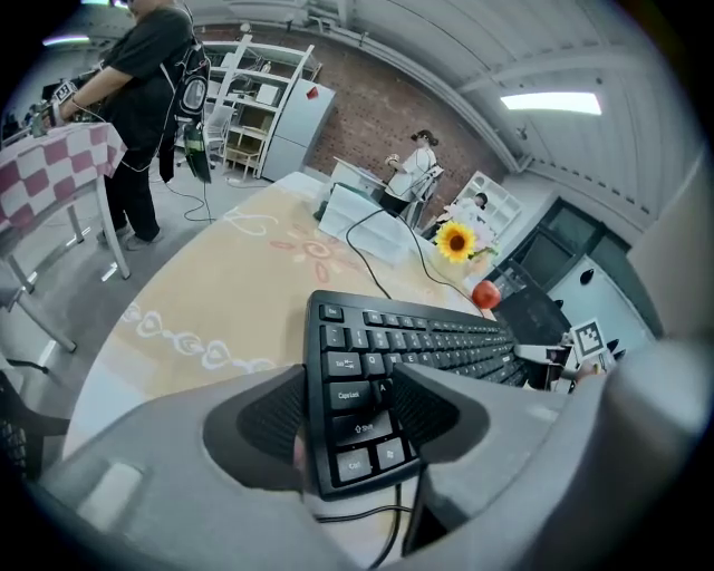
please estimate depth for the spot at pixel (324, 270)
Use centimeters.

about 19.5 centimeters

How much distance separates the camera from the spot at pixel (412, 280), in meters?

about 0.298 meters

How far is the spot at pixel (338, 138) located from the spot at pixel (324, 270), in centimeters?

about 308.5 centimeters

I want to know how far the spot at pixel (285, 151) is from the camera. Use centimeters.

about 188.1 centimeters

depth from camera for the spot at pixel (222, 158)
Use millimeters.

about 1807 millimeters

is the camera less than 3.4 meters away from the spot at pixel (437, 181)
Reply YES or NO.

YES

